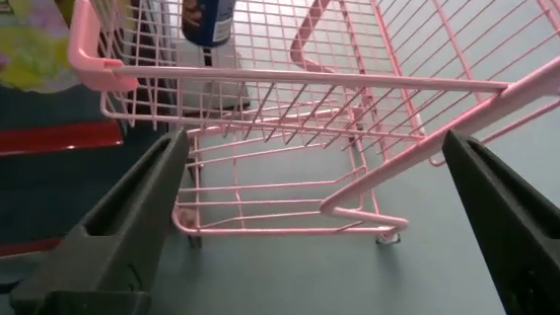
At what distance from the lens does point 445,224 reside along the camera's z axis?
104.9cm

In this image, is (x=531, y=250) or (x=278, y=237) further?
(x=278, y=237)

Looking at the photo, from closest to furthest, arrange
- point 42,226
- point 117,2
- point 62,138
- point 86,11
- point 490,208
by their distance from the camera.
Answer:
point 490,208 → point 86,11 → point 117,2 → point 62,138 → point 42,226

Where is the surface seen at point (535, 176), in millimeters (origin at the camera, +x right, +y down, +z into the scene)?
(943, 71, 1202)

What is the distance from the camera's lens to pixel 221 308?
0.878 meters

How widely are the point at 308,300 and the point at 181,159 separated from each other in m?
0.894

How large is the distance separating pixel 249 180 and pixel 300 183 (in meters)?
0.156

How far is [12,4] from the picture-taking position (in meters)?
0.382

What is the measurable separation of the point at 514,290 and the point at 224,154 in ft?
3.200

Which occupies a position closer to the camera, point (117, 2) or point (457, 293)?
point (117, 2)

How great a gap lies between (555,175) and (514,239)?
1502 mm

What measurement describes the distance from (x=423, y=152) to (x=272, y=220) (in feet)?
2.049

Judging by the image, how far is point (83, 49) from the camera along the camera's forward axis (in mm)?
274

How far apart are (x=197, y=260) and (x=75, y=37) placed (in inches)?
29.02

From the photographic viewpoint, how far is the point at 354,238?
3.258ft

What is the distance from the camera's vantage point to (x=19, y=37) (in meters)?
0.418

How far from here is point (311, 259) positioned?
952 millimetres

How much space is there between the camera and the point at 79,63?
0.264 m

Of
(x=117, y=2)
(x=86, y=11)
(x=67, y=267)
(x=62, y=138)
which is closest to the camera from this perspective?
(x=67, y=267)

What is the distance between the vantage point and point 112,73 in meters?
0.265

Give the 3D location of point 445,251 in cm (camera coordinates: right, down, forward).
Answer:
(51.4, 29.1, 101.8)

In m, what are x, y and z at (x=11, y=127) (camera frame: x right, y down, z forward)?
(-0.366, -0.042, 0.469)

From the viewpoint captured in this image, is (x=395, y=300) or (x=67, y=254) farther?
(x=395, y=300)
